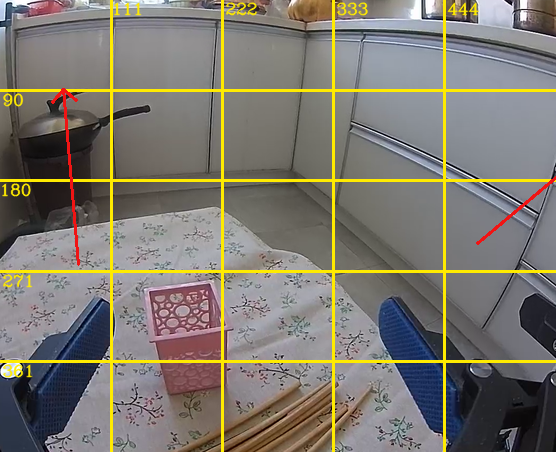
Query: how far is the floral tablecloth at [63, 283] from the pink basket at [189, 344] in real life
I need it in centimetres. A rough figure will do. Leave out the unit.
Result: 28
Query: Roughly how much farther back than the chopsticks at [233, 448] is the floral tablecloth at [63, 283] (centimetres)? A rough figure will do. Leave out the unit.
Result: 15
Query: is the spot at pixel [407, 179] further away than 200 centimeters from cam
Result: No
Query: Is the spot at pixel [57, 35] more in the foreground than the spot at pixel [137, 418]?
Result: No
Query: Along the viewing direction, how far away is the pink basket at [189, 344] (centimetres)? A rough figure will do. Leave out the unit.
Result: 28
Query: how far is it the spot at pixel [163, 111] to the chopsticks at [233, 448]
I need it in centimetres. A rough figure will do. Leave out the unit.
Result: 120
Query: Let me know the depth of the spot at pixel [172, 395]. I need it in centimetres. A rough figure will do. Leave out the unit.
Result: 31
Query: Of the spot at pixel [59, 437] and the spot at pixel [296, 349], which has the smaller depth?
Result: spot at pixel [59, 437]
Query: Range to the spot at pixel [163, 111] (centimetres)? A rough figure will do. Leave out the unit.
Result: 118
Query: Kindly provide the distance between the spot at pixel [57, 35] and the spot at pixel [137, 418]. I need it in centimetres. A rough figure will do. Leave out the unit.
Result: 125
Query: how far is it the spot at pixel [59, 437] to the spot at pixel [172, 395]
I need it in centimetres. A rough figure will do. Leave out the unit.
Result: 14
